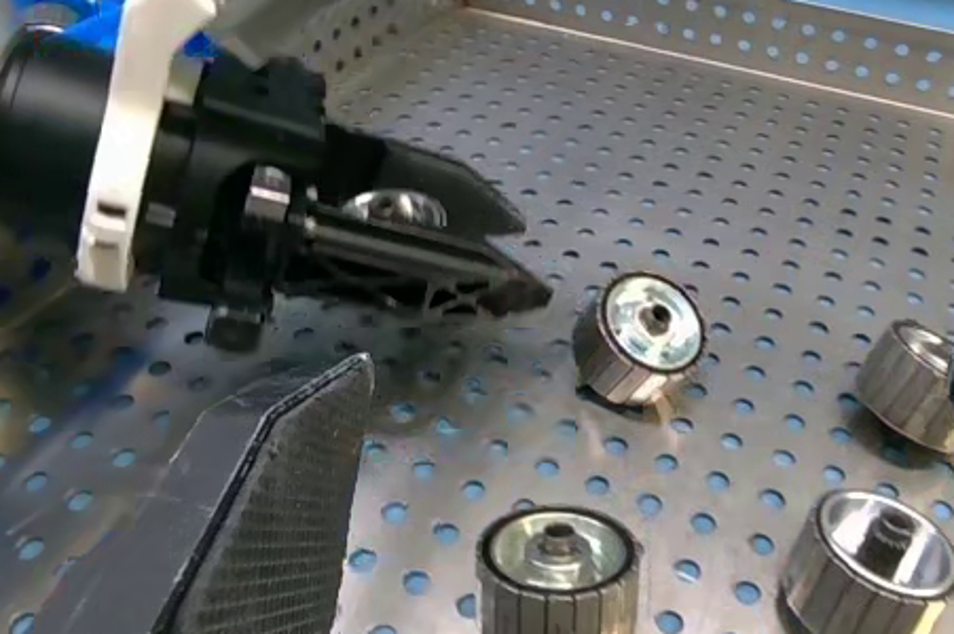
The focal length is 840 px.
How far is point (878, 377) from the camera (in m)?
0.253
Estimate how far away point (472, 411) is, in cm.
25.2
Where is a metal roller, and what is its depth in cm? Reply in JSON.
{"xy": [559, 569], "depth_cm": 18.1}
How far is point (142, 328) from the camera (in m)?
0.265
